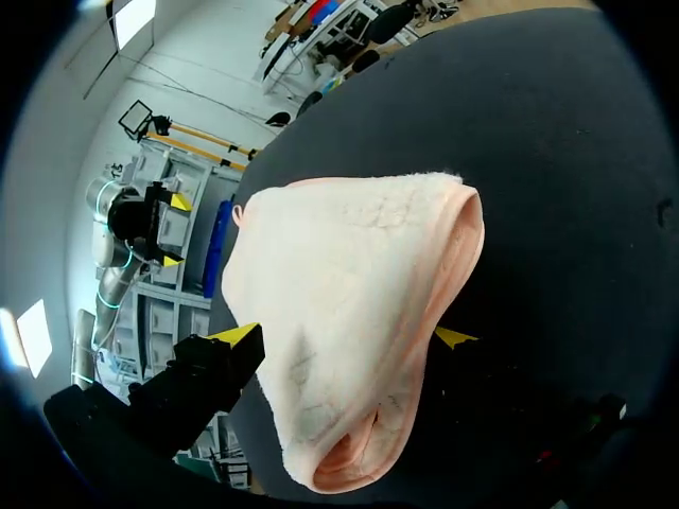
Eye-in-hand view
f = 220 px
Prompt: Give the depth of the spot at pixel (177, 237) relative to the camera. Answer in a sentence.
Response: The spot at pixel (177, 237) sits about 5.2ft away.

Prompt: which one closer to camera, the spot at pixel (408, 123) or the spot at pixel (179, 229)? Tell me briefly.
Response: Should be the spot at pixel (408, 123).

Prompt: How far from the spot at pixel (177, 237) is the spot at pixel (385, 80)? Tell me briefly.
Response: 6.9ft or so.

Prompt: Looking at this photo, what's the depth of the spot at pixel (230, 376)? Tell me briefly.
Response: Estimated at 0.2ft.

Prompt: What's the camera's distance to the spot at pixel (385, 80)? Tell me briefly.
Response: Maybe 0.6ft.

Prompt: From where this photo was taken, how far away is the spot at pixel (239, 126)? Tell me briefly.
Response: Roughly 6.4ft.

